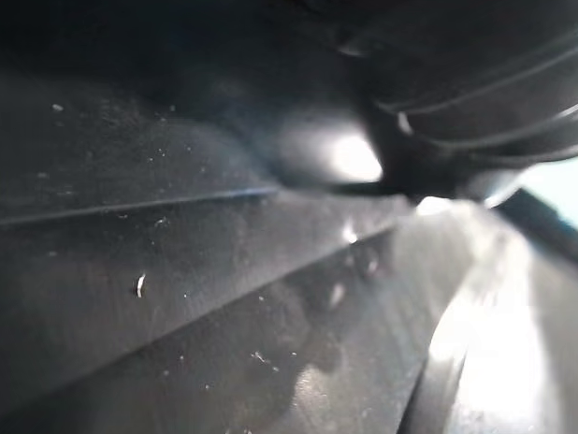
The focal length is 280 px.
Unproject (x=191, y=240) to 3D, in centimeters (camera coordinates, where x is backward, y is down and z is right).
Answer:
(-9.3, 0.8, -3.2)

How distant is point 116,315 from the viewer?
7.3 cm

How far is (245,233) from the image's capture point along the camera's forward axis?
10.9 cm

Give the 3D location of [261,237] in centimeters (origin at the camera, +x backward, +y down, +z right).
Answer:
(-11.3, 0.8, -1.1)

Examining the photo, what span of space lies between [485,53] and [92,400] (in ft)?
0.54

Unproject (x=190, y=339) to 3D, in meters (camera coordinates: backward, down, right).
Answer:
(-0.081, 0.035, -0.028)

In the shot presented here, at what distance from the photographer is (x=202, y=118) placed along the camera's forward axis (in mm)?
100

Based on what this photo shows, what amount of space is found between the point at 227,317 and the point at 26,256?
5.2 centimetres

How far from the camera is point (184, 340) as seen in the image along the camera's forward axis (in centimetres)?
7.9

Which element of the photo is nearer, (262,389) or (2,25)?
(2,25)

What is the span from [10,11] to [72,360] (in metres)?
0.08

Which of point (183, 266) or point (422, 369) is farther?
point (422, 369)

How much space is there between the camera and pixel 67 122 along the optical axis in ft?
0.26

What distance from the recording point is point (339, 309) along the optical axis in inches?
4.74

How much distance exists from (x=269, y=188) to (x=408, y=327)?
0.317 feet

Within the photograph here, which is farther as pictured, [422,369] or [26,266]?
[422,369]

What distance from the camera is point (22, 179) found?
6.8cm

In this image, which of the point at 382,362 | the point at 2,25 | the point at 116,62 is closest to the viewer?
the point at 2,25

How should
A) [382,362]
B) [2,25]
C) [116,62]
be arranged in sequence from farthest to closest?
1. [382,362]
2. [116,62]
3. [2,25]

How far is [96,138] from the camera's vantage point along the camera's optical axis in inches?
3.21

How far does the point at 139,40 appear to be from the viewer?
86 mm

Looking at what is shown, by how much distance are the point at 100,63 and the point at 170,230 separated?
52 millimetres

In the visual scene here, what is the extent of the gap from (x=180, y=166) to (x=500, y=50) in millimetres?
122
